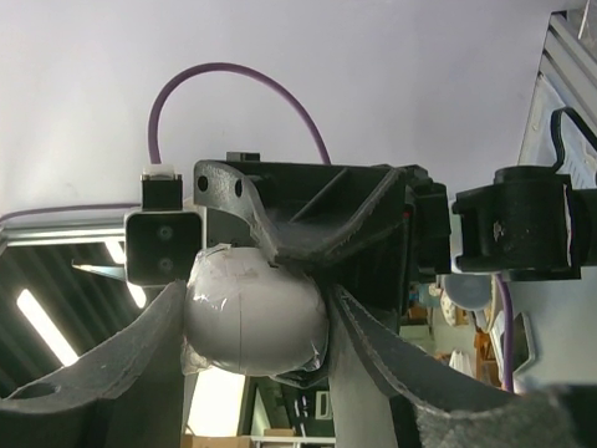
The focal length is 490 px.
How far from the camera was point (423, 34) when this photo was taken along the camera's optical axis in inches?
24.21

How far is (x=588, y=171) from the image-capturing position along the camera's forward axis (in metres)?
0.513

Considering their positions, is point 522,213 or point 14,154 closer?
point 522,213

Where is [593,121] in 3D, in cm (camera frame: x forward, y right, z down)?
(50.0, 29.4, -10.3)

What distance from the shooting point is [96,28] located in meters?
0.616

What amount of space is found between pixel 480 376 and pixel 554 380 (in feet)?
6.749

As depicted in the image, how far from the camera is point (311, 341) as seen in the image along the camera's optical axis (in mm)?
127

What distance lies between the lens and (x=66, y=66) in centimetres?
65.6

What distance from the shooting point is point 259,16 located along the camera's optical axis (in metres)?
0.604

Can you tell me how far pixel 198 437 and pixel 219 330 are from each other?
4098mm

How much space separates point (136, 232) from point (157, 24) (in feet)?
1.464

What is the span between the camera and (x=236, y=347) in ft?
0.399

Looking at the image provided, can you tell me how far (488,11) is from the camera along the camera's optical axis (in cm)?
59.1

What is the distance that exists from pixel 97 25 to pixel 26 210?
0.430 meters

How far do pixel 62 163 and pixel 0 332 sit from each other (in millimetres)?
2608

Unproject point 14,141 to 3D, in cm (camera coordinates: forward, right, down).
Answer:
(75.5, -46.1, -13.4)

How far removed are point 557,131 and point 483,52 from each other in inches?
10.48

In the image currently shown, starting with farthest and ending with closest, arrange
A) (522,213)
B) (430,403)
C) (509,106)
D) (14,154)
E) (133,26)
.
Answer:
(14,154), (509,106), (133,26), (522,213), (430,403)

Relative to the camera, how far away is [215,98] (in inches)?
27.15

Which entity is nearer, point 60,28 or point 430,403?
point 430,403

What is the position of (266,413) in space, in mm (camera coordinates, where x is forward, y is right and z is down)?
(4803, -318, 1878)

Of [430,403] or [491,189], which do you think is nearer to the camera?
[430,403]

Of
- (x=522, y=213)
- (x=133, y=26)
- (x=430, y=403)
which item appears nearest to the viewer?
(x=430, y=403)
